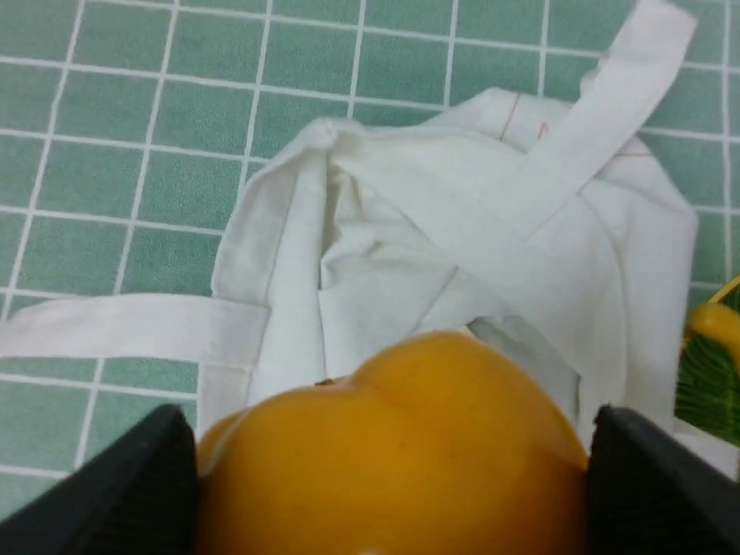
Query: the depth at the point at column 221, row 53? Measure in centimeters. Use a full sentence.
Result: In camera coordinates, the point at column 221, row 53 has a depth of 35.4 cm.
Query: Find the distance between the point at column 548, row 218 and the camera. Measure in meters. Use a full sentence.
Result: The point at column 548, row 218 lies at roughly 0.265 m from the camera.
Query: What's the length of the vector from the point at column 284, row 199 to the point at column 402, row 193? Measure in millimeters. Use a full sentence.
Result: Between the point at column 284, row 199 and the point at column 402, row 193, the distance is 47 mm.
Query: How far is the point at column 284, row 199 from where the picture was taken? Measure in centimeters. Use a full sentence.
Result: The estimated depth of the point at column 284, row 199 from the camera is 27.1 cm.
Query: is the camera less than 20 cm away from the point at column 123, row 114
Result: no
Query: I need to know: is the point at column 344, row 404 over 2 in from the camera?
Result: yes
